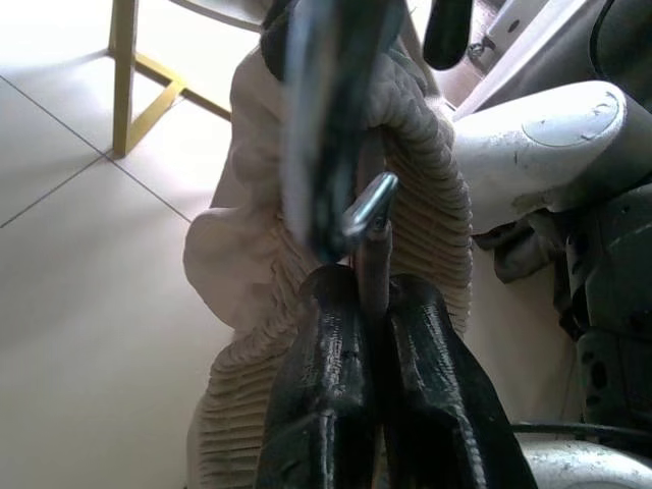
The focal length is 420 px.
- Say the depth of the surface at (278, 255). (in m)
- 0.134 m.
- Say the depth of the surface at (60, 178). (in m)
- 0.778 m.
- Say the depth of the surface at (593, 451). (in m)
- 0.168 m.
- Say the depth of the surface at (115, 148). (in m)
- 0.822 m.
- Say the depth of the surface at (123, 186). (in m)
- 0.807 m.
